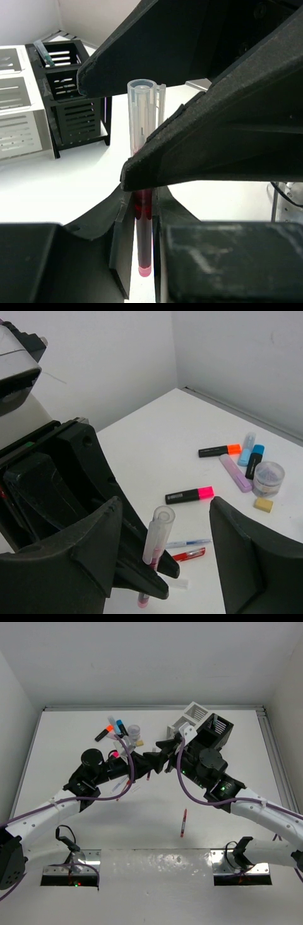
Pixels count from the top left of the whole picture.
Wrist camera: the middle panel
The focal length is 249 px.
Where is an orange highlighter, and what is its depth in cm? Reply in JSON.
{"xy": [220, 450], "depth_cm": 62.3}
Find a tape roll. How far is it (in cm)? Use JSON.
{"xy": [268, 478], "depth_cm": 50.2}
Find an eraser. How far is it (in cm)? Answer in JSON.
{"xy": [263, 505], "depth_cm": 50.1}
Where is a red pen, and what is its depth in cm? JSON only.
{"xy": [186, 554], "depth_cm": 45.0}
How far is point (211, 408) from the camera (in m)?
0.778
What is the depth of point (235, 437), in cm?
67.2
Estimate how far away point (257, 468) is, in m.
0.520
